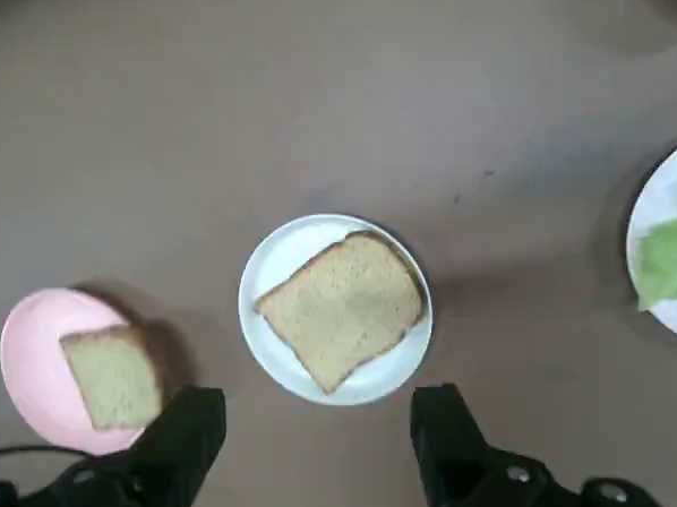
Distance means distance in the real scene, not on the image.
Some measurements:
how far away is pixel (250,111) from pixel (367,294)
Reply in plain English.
The actual distance between pixel (367,294) and pixel (250,111) is close to 20.0 cm.
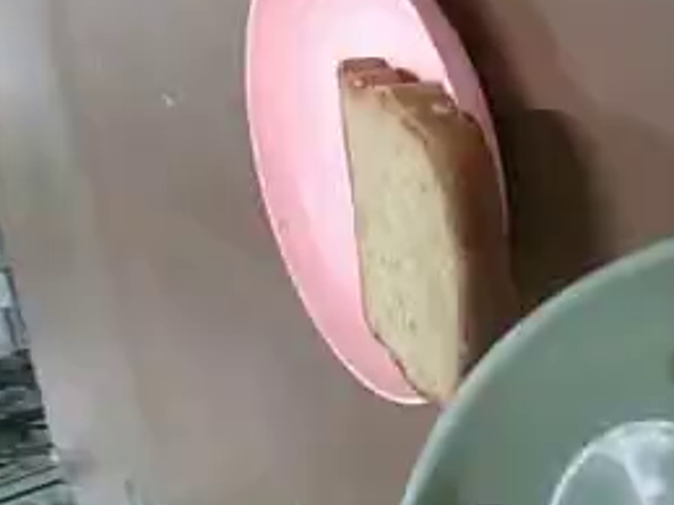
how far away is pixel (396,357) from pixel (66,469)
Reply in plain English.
The actual distance between pixel (66,469) and pixel (396,357) is close to 151.3 cm.
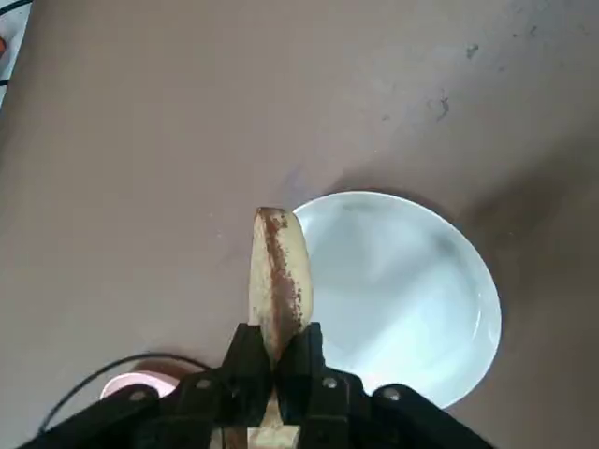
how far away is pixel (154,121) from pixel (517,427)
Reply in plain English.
The actual distance between pixel (517,427) and pixel (154,121) is close to 38.7 cm.
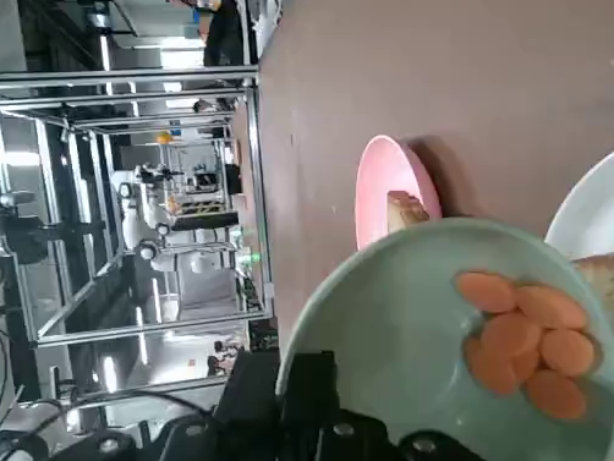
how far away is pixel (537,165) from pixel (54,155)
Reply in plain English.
The actual distance between pixel (54,155) and pixel (537,165) is close to 422.5 cm.
